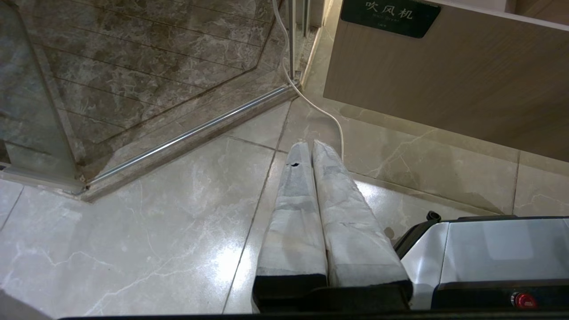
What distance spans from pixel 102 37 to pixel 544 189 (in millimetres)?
1181

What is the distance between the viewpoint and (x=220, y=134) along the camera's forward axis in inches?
28.68

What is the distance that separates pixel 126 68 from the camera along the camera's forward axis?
0.763 metres

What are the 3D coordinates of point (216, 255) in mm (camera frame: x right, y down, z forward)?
(-147, 204, 658)

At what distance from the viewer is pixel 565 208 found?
66.3 cm

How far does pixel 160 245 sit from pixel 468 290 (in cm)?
60.0

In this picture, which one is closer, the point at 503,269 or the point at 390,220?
the point at 503,269

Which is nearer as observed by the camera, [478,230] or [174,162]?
[478,230]

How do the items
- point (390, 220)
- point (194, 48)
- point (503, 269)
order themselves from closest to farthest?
point (503, 269), point (390, 220), point (194, 48)

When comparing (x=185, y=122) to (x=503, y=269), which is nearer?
(x=503, y=269)

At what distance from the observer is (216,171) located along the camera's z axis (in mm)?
706

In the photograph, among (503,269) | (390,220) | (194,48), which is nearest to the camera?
(503,269)

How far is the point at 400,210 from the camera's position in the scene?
0.672m

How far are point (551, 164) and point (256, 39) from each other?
79.3 cm

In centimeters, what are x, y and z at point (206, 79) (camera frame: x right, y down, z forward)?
(-19.2, -22.1, 74.9)

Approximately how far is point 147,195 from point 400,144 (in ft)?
2.053

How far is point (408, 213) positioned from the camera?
0.670m

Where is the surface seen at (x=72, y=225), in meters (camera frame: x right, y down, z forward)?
(-0.488, 0.139, 0.683)

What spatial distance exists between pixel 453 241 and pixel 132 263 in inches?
25.34

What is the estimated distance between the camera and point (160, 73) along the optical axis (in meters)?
0.756

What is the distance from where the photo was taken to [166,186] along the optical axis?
69.9 centimetres

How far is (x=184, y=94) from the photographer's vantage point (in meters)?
0.740

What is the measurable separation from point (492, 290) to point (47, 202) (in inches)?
35.82
